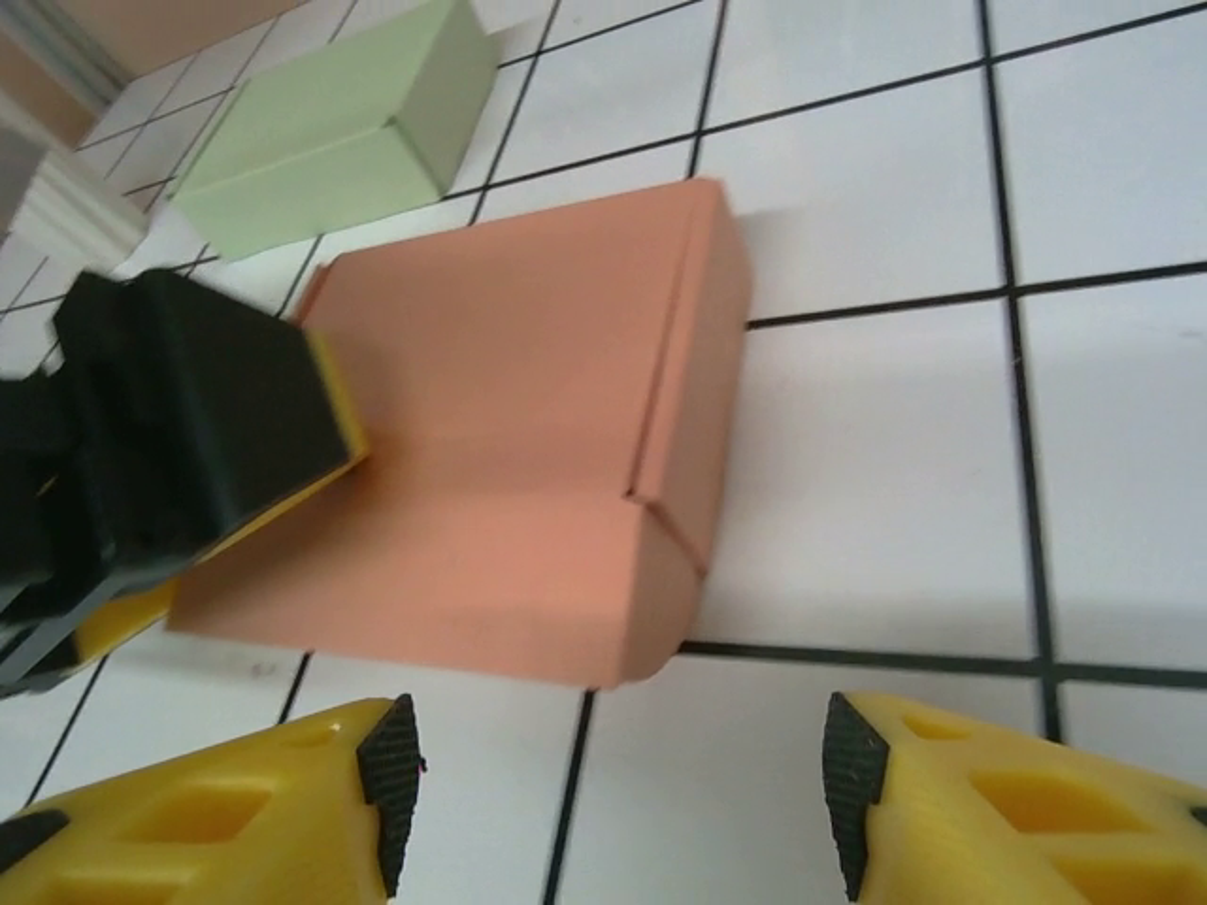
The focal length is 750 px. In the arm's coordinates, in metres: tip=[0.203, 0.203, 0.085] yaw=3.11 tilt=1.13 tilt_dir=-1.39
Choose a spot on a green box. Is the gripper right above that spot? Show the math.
Green box: at (342, 132)
Where the gripper would land: (781, 832)
Error right in the picture ≈ -0.141 m
Error up in the picture ≈ 0.281 m
Picture right, in the arm's axes = (cos(yaw), sin(yaw)) = (cos(3.11), sin(3.11)) = (-1.000, 0.032)
Picture up, in the arm's axes = (-sin(yaw), cos(yaw)) = (-0.032, -1.000)
Move = error right × picture right + error up × picture up = -0.141 × (-1.000, 0.032) + 0.281 × (-0.032, -1.000) = (0.132, -0.286) m
New position = tip + move = (0.203, 0.203) + (0.132, -0.286) = (0.335, -0.083) m
Distance to move = √(0.132² + (-0.286)²) = 0.315 m
Lined up (within 0.02 m)? 0.315 ≥ 0.02, so no
